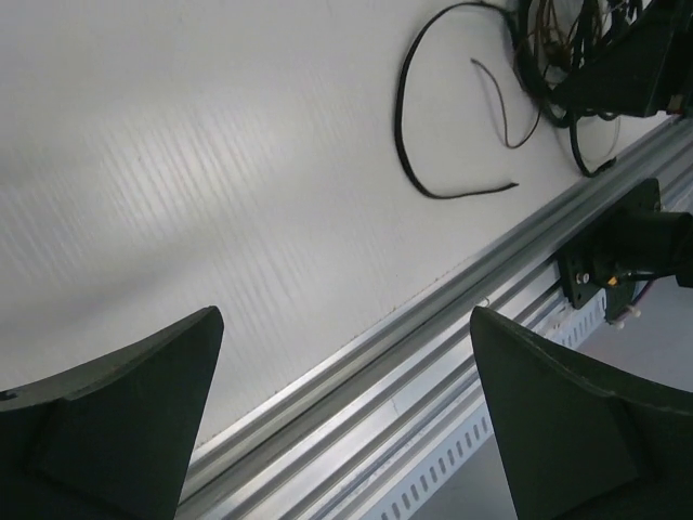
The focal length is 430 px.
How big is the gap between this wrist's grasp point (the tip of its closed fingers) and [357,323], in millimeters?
145

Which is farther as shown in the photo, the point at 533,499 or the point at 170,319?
the point at 170,319

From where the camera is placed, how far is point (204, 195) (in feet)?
0.743

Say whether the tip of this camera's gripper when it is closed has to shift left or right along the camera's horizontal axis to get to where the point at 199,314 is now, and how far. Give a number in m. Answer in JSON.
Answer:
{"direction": "left", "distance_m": 0.040}

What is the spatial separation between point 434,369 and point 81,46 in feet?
1.006

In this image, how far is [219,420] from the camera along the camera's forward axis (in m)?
0.250

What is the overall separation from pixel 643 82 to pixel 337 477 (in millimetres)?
357

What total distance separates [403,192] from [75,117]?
0.196m

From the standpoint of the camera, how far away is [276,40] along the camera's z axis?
0.233 metres

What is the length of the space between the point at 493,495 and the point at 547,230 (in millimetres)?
268

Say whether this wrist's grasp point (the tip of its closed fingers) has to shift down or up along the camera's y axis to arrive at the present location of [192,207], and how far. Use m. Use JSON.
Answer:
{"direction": "up", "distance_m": 0.051}

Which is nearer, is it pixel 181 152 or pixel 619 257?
pixel 181 152

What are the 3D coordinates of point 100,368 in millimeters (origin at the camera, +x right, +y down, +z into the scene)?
(-50, 21, 90)

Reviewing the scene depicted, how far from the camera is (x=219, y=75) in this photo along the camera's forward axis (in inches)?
8.70

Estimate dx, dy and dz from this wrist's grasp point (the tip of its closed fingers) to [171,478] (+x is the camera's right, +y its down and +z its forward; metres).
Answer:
(-0.040, 0.037, -0.041)

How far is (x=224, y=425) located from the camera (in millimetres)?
252

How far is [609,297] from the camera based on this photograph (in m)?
0.467

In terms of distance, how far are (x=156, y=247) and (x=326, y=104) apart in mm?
130

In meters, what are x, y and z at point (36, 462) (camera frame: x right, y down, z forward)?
(-0.044, 0.029, 0.063)

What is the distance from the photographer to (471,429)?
372 mm

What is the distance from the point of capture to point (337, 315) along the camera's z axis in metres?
0.282

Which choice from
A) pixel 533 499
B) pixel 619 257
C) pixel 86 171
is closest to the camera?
pixel 533 499

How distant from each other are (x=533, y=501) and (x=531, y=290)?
0.324 metres

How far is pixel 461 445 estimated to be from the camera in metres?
0.368

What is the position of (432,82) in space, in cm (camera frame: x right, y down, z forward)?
(7.1, -13.3, 29.1)

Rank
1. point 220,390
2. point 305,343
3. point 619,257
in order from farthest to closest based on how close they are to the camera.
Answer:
point 619,257
point 305,343
point 220,390

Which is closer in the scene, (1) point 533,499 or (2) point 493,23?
(1) point 533,499
